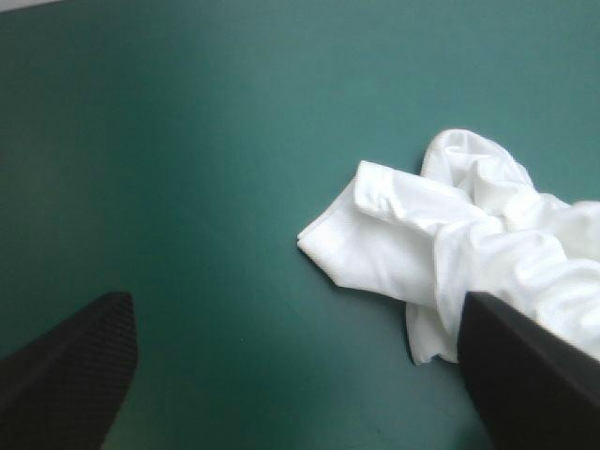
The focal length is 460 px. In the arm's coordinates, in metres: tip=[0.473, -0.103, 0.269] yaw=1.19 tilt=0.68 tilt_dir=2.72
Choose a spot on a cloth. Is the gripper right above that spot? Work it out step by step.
Cloth: at (484, 208)
Where the gripper would land: (291, 343)
Gap right in the picture ≈ 0.137 m
Gap up in the picture ≈ 0.088 m
Picture right, in the arm's axes = (cos(yaw), sin(yaw)) = (cos(1.19), sin(1.19)) = (0.372, 0.928)
Picture up, in the arm's axes = (-sin(yaw), cos(yaw)) = (-0.928, 0.372)
Move = gap right × picture right + gap up × picture up = 0.137 × (0.372, 0.928) + 0.088 × (-0.928, 0.372) = (-0.031, 0.160) m
Goal = tip + move = (0.473, -0.103) + (-0.031, 0.160) = (0.442, 0.057) m
Length of the move = √((-0.031)² + 0.160²) = 0.163 m
Lined up (within 0.02 m)? 0.163 ≥ 0.02, so no
